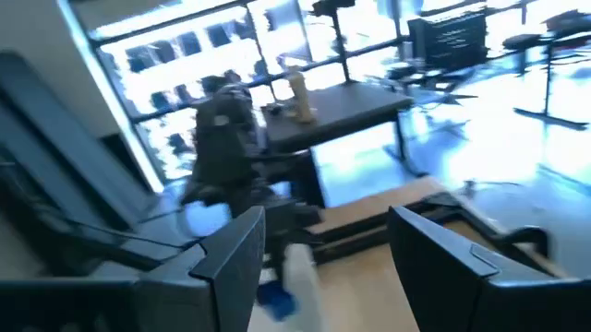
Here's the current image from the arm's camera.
The actual distance between the spot at pixel (154,219) and the spot at pixel (81,34) is close to 1.8 metres.
The photo places the spot at pixel (344,313) at a depth of 0.5 metres.
The distance between the lens and the spot at pixel (62,27) is 2.5 metres.
